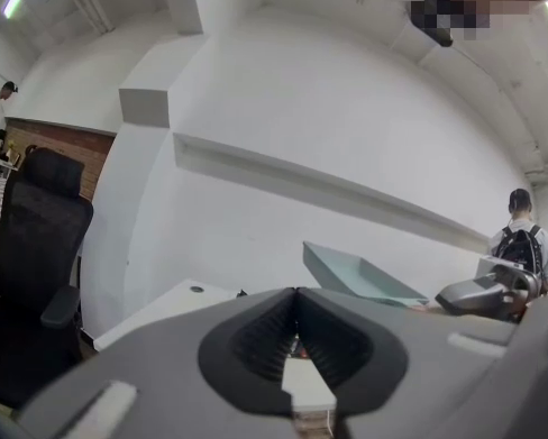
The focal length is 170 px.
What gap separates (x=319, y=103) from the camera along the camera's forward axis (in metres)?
0.90

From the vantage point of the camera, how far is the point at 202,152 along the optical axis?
3.447 feet

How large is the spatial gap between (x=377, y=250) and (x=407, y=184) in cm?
49.3

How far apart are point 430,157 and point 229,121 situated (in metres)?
1.42

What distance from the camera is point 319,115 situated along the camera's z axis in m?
0.89

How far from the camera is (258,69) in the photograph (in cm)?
91.0

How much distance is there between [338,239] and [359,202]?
0.974 ft

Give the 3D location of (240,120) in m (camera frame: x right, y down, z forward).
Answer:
(-0.204, -0.567, 0.890)

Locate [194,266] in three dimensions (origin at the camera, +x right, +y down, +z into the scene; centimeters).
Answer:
(-49.3, 29.4, 101.2)

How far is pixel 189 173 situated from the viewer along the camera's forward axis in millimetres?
1043

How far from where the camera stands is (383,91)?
906 mm

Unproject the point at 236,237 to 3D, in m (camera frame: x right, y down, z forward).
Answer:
(-0.228, 0.109, 1.025)

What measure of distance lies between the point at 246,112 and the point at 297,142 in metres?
0.35

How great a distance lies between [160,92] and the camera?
0.71 meters

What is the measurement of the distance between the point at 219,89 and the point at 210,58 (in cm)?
28.2

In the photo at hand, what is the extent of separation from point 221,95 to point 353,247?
129.2 cm

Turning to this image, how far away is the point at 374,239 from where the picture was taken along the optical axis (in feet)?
3.40

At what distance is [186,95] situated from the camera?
0.85 metres

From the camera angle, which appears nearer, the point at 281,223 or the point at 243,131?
the point at 243,131

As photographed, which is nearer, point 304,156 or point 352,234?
point 304,156
